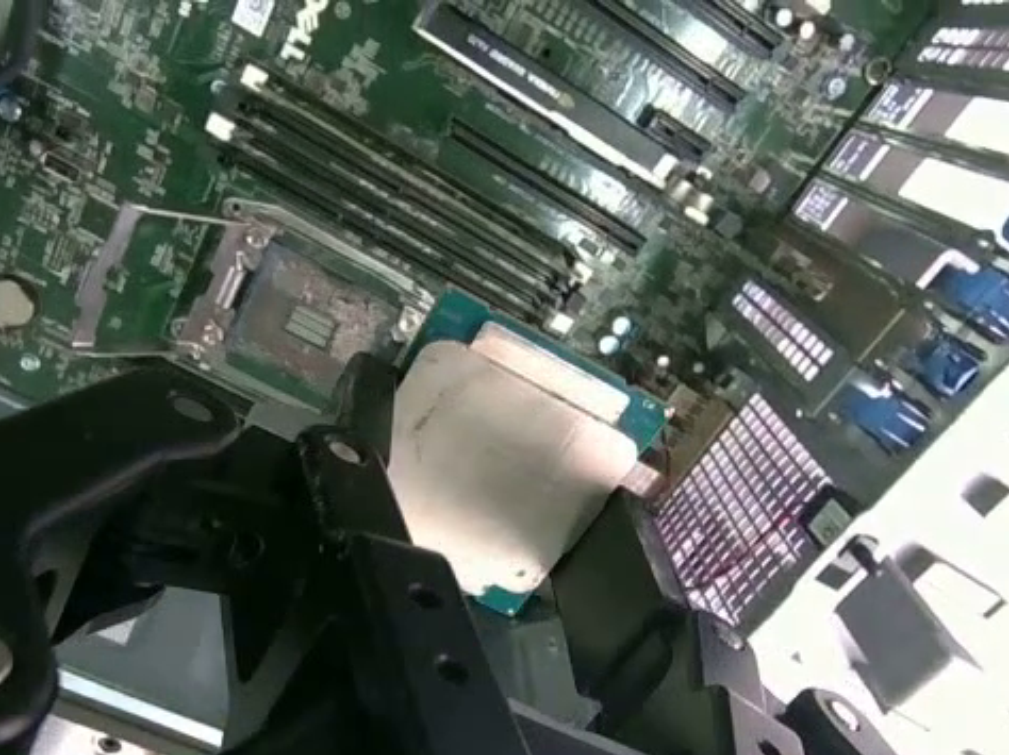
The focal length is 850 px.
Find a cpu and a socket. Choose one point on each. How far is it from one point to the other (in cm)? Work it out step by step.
Cpu: pixel (507, 475), depth ~ 15.0 cm
Socket: pixel (305, 324), depth ~ 35.5 cm
Gap in the image plane ~ 9.8 cm
Depth gap = 35.5 - 15.0 = 20.5 cm
Straight-line distance = sqrt(gap in the image plane**2 + depth gap**2) = sqrt(9.8**2 + 20.5**2) = 22.7 cm
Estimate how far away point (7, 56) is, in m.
0.292
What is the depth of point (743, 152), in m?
0.323
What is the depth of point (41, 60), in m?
0.305
